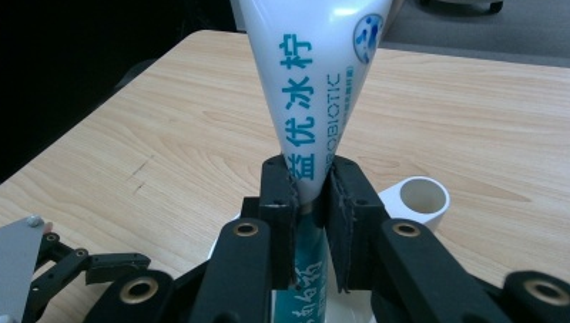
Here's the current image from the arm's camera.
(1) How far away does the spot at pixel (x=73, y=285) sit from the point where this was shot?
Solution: It's 24.6 centimetres away.
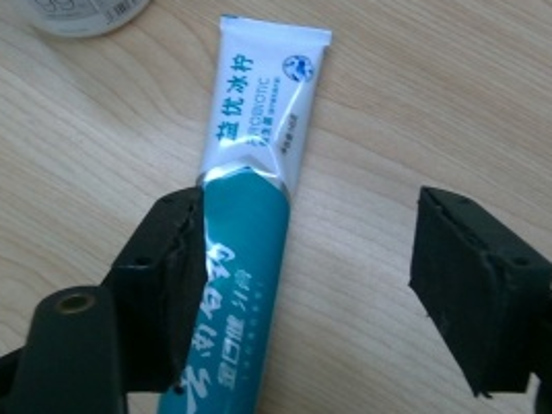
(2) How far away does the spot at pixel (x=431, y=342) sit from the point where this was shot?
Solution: It's 16.3 centimetres away.
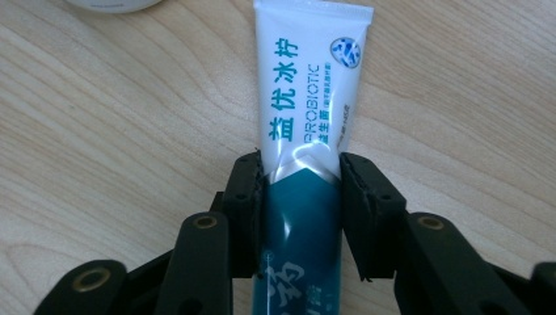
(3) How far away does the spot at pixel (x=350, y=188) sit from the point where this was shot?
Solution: It's 8.0 centimetres away.
